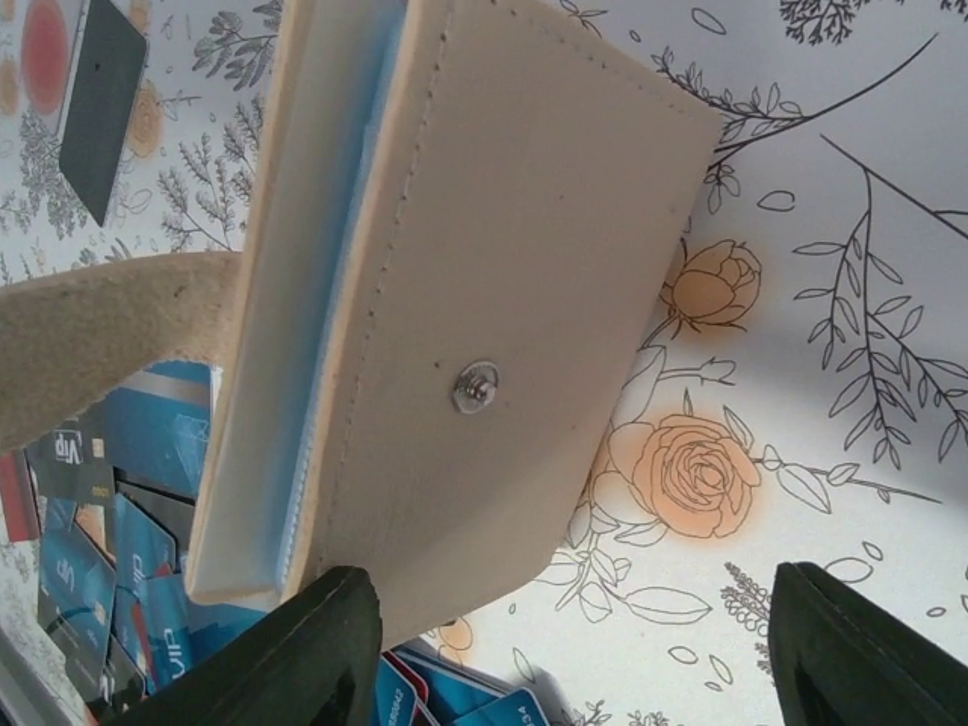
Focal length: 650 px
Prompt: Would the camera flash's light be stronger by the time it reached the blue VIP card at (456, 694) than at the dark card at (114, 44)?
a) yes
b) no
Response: a) yes

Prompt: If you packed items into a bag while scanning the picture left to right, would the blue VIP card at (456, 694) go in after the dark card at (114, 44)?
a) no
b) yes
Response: b) yes

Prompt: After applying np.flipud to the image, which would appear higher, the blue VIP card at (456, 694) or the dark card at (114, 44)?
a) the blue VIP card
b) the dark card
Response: a) the blue VIP card

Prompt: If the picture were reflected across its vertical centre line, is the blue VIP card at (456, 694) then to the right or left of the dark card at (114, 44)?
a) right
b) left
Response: b) left

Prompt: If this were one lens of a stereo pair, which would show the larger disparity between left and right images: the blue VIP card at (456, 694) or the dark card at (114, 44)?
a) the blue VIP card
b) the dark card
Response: a) the blue VIP card

